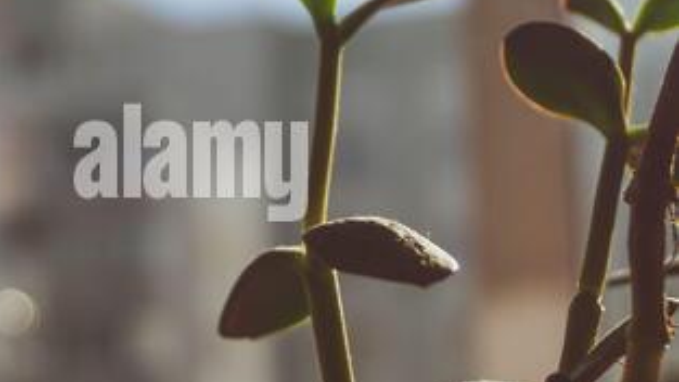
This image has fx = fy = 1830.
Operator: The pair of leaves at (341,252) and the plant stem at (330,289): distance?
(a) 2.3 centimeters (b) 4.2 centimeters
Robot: a
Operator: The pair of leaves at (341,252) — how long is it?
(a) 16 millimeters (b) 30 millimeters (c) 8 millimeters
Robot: b
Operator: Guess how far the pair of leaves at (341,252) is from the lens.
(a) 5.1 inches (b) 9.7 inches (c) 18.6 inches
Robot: b
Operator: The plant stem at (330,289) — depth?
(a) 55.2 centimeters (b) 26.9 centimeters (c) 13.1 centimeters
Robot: b
